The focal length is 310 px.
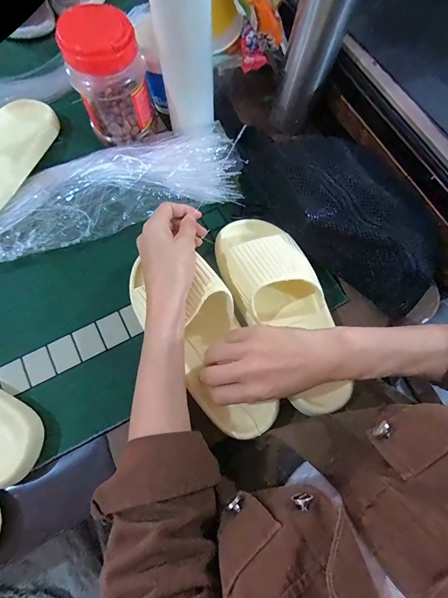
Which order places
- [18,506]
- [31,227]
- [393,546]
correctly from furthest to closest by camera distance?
[31,227]
[18,506]
[393,546]

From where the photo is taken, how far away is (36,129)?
429mm

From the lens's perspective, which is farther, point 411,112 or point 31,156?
point 31,156

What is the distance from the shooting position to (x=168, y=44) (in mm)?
351

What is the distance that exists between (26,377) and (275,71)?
1.752 feet

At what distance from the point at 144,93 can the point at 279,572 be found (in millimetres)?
505

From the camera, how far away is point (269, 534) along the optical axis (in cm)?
20.9

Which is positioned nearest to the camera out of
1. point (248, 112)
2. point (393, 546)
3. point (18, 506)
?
point (393, 546)

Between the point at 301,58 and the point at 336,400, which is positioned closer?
the point at 336,400

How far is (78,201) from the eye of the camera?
414mm

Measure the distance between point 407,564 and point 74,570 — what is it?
0.447 m

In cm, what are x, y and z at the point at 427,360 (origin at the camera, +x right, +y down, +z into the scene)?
(18.6, 5.7, 28.3)

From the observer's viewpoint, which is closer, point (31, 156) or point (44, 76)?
point (31, 156)

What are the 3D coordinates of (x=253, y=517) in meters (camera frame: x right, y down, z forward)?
(0.022, 0.169, 0.234)

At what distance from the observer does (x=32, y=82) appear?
48.5cm

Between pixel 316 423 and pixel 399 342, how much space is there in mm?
116

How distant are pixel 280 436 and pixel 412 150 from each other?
36.2cm

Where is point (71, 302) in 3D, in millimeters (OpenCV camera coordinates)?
(-191, 5, 382)

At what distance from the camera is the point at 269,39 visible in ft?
1.313

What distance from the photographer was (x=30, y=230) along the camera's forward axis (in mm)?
398

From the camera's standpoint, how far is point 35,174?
1.416 feet

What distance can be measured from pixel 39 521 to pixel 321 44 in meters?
0.627

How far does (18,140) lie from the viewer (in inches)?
16.00
